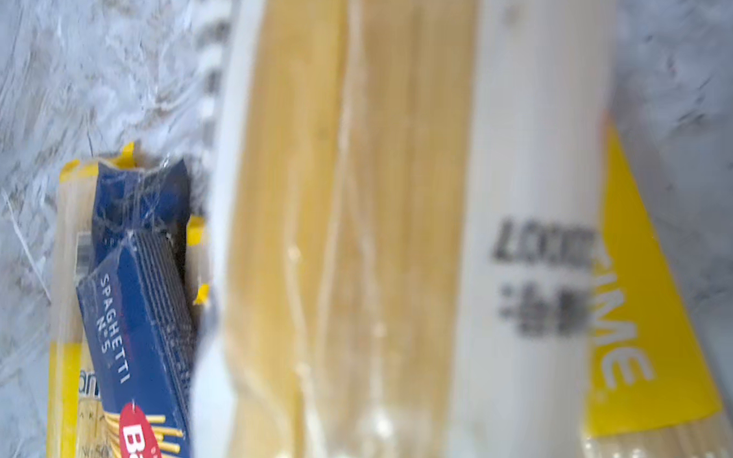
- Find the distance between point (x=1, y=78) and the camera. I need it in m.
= 0.529
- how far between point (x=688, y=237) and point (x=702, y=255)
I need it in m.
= 0.008
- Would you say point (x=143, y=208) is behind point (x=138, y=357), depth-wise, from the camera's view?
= yes
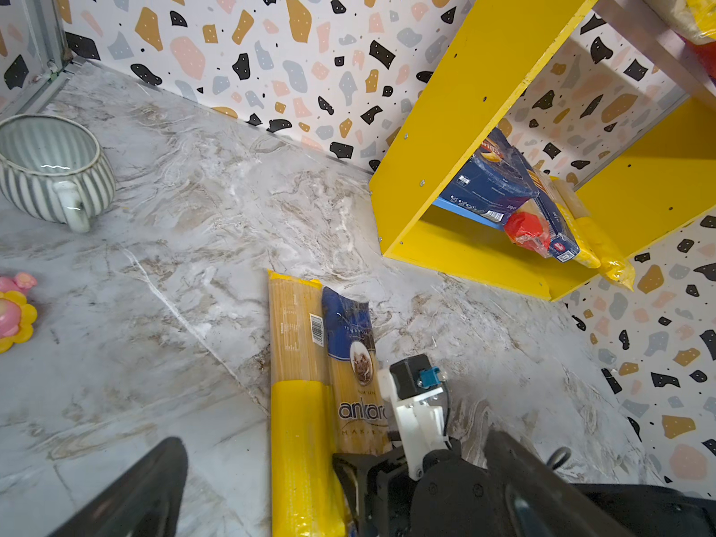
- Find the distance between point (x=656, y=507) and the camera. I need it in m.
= 0.168
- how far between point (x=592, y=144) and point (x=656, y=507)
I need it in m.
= 0.867
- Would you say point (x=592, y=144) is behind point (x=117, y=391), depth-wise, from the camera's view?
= yes
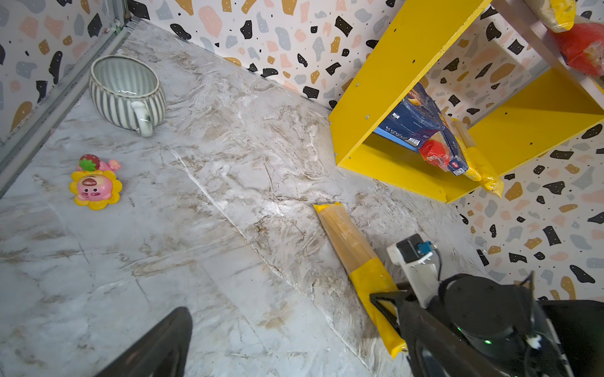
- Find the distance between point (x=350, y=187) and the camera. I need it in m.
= 0.579
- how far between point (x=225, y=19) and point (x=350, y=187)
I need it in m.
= 0.527
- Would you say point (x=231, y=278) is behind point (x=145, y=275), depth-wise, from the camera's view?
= yes
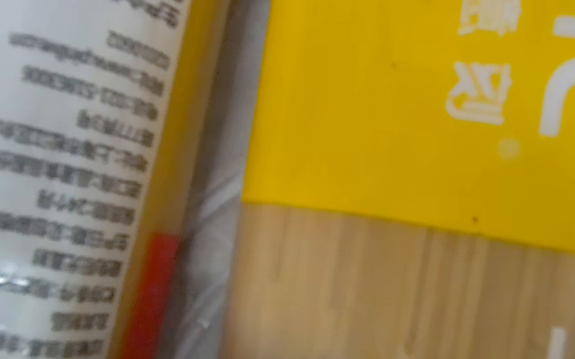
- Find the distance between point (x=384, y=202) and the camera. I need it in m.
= 0.072
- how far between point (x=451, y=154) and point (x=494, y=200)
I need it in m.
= 0.010
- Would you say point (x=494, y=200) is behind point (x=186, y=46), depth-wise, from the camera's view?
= no
